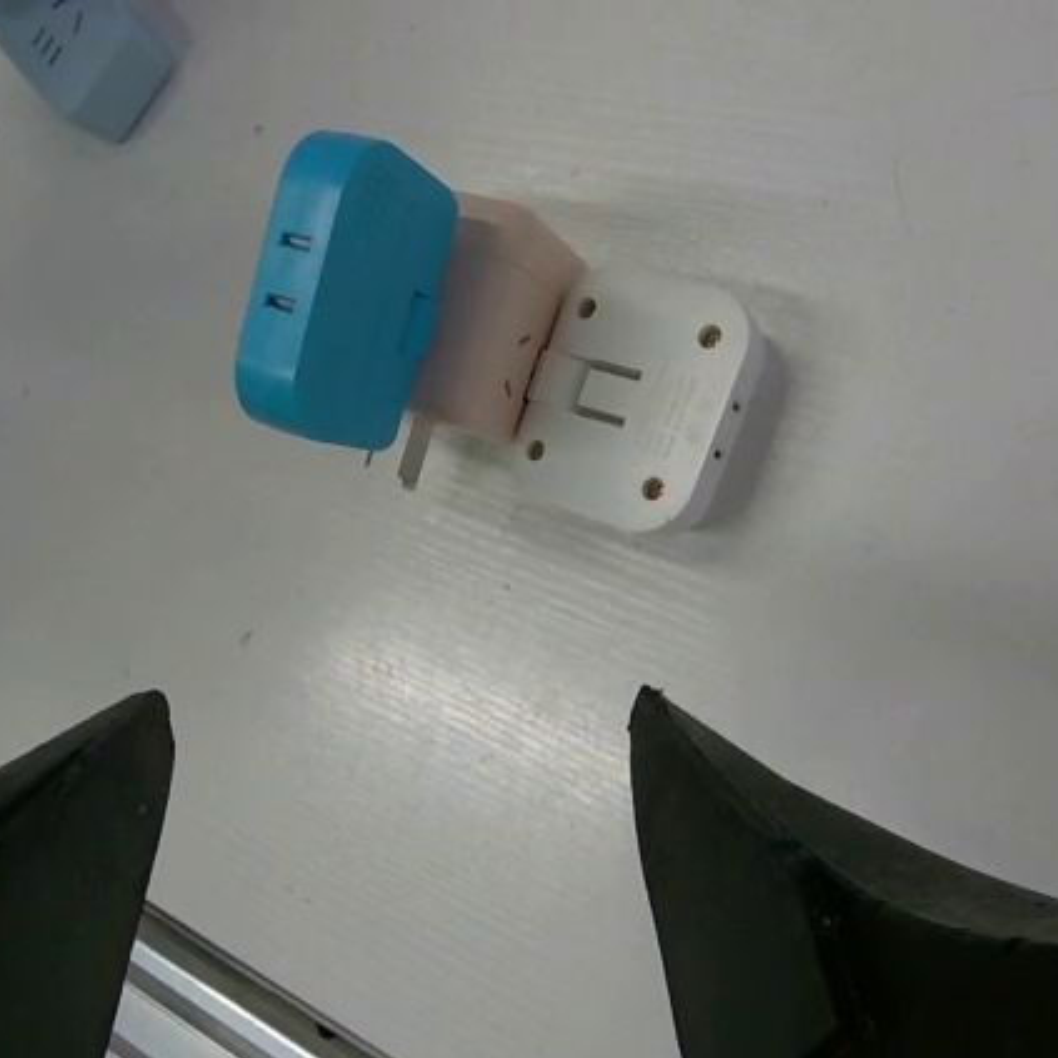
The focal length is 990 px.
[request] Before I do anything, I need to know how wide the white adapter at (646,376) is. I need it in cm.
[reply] About 5.6 centimeters across.
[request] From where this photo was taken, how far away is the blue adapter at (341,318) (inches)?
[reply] The blue adapter at (341,318) sits about 8.2 inches away.
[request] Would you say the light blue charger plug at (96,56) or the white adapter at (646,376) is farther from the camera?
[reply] The light blue charger plug, I'd say.
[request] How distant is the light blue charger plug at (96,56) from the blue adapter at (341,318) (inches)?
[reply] Estimated: 8.5 inches.
